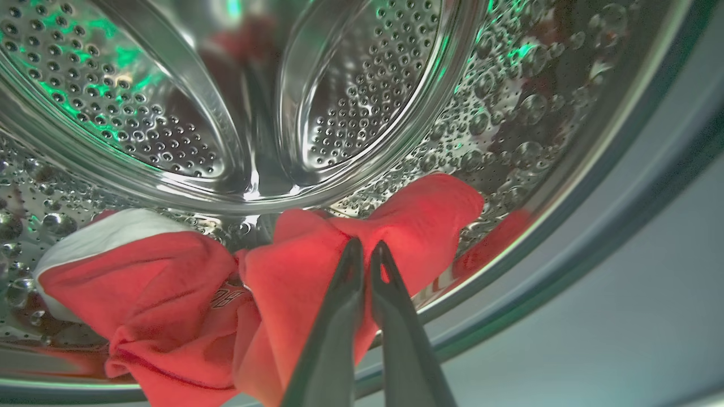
Query: Would the point at <168, 51> be more than 59 centimetres from the camera in this shot?
Result: no
